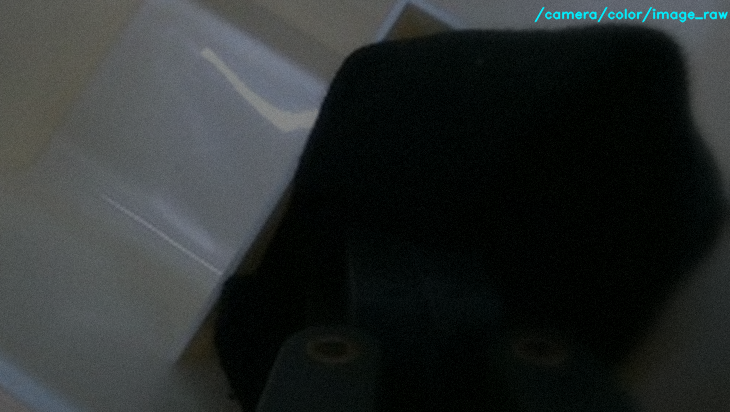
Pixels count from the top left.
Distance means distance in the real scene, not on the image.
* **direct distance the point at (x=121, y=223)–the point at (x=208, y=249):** 2.0 cm
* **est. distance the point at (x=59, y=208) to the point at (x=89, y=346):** 6.8 cm
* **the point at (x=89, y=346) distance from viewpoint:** 8.1 cm
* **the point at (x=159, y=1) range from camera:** 14.2 cm
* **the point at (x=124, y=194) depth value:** 13.9 cm
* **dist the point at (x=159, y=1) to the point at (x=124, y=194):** 4.5 cm
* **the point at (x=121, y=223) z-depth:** 13.9 cm
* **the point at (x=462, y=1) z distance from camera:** 14.5 cm
